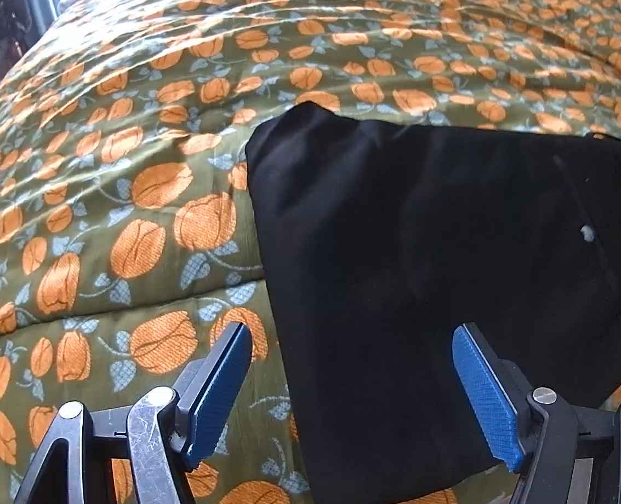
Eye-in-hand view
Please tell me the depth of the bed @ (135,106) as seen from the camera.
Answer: Around 31.9 cm.
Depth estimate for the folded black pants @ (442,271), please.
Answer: Around 18.5 cm.
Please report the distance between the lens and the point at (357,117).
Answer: 30.2 cm, roughly.
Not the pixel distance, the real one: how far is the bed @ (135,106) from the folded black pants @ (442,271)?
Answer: It comes to 35.1 cm.
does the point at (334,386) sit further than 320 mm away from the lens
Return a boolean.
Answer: False
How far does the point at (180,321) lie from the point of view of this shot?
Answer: Close to 19.4 cm.
